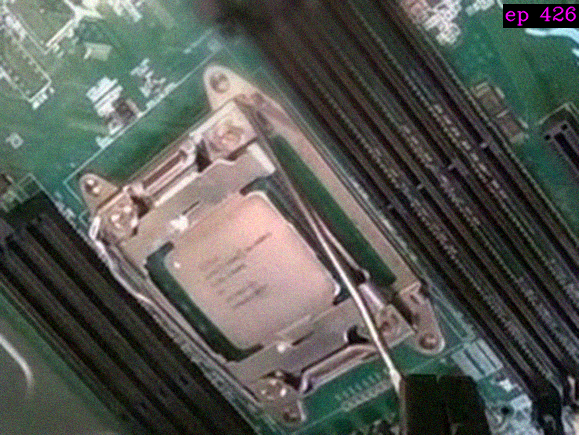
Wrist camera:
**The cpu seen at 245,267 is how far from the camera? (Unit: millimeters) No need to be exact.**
225

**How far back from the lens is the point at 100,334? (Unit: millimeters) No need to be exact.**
260

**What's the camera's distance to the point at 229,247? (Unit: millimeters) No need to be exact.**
224

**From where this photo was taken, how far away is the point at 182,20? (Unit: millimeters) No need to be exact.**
209

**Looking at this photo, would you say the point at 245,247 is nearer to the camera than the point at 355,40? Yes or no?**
No.

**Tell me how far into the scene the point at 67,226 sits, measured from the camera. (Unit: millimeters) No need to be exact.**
249

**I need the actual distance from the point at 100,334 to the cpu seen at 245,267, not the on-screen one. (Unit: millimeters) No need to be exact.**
64

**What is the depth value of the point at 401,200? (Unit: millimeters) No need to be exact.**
206

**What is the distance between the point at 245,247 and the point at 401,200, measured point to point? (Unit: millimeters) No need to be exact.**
47

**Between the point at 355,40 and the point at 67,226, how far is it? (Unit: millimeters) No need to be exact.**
113

